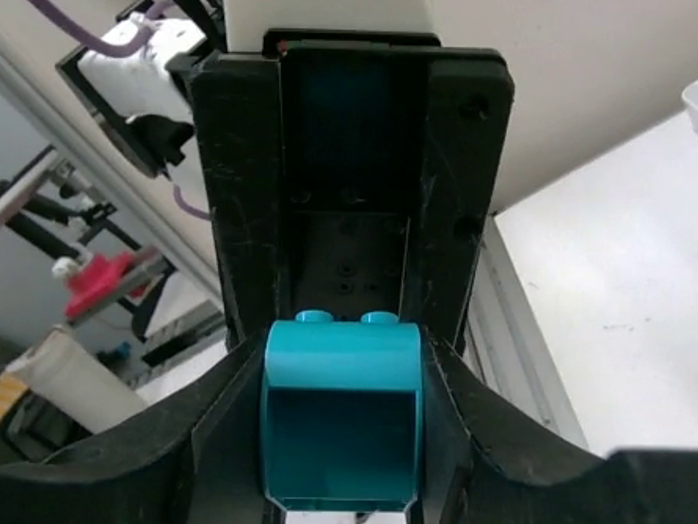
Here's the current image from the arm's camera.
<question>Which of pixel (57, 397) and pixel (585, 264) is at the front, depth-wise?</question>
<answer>pixel (585, 264)</answer>
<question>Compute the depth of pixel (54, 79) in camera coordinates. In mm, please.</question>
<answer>roughly 704 mm</answer>
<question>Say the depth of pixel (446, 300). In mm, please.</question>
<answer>roughly 166 mm</answer>
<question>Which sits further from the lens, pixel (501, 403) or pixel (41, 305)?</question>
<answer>pixel (41, 305)</answer>
